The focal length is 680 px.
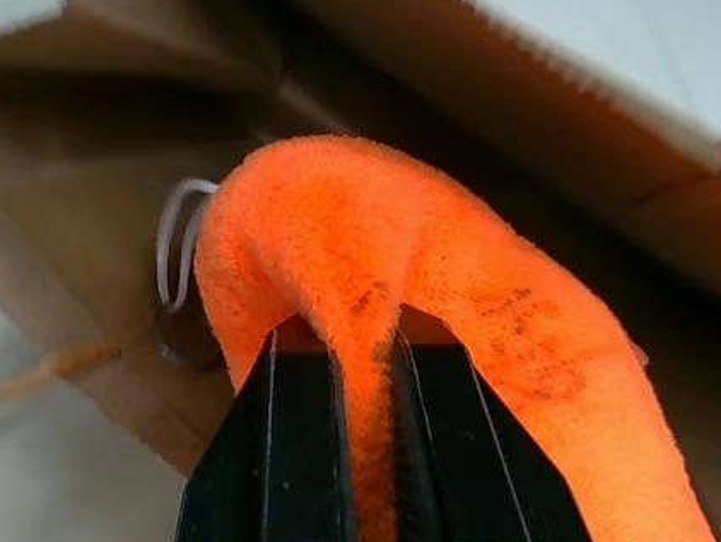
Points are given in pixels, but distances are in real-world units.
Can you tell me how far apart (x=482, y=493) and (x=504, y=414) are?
1.3cm

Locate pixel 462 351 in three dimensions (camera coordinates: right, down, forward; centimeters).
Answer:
(1.3, 1.0, 8.7)

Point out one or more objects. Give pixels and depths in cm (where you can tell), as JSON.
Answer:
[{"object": "brown paper", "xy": [58, 176]}, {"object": "orange plush toy", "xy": [482, 313], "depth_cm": 11.0}]

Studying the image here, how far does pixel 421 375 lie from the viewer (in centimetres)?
7.9

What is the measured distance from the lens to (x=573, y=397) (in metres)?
0.105

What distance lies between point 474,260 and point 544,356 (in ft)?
0.063

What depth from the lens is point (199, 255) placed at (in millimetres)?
111

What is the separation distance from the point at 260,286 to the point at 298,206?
0.014 m

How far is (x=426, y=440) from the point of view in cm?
6.9

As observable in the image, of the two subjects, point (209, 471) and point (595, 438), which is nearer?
point (209, 471)

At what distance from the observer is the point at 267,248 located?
3.87 inches

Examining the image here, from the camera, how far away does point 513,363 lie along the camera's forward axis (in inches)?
4.15

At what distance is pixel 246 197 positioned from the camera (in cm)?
10.5

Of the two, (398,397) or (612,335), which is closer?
(398,397)

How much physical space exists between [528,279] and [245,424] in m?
0.063

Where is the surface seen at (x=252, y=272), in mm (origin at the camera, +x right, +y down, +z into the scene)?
(-17, 0, 103)

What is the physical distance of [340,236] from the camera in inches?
3.89
